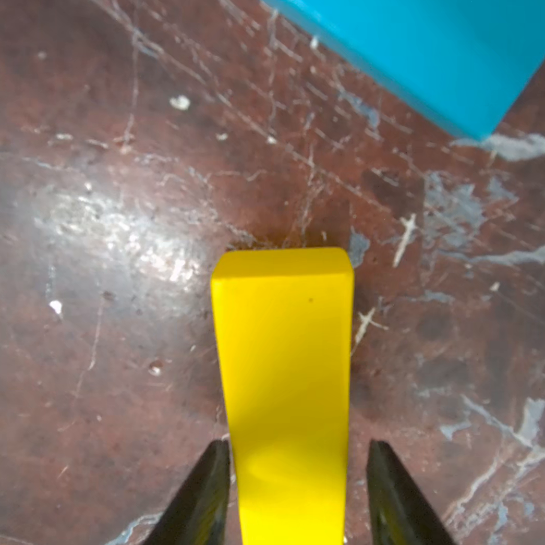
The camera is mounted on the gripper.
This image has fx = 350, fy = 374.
Distance from the claw tips to the long yellow block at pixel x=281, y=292 is estimated at 0.05 m.
